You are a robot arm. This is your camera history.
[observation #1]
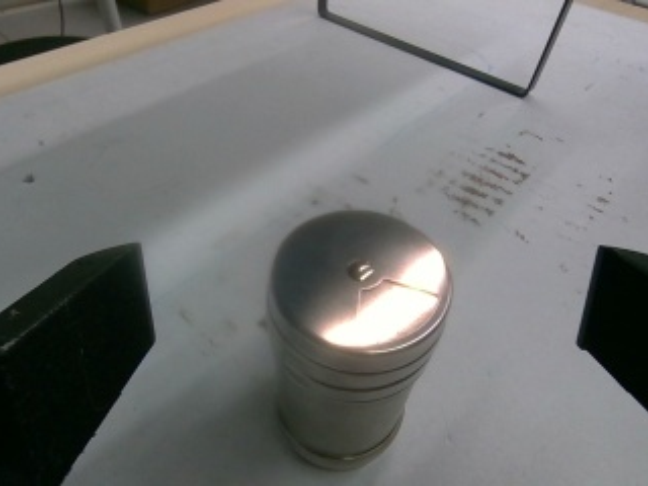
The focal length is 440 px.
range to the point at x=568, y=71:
0.348 m
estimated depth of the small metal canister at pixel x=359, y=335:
0.086 m
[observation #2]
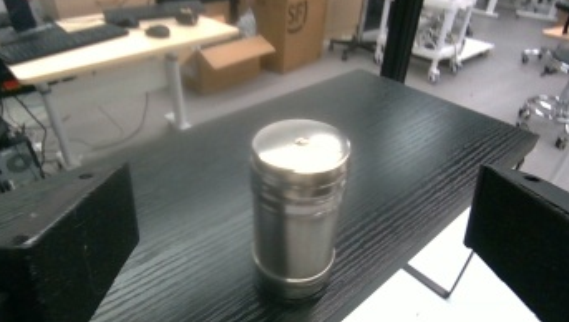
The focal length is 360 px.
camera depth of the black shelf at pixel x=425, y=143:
0.308 m
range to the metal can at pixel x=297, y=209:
0.144 m
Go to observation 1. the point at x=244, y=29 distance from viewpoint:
0.368 m
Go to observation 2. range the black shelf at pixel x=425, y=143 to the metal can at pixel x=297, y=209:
0.202 m
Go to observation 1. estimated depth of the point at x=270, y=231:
0.213 m
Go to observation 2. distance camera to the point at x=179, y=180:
0.251 m
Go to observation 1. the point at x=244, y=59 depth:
0.331 m
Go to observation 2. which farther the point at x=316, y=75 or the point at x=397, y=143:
The point at x=316, y=75
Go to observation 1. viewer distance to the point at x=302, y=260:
0.099 m
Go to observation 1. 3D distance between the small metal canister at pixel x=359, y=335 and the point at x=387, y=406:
0.031 m
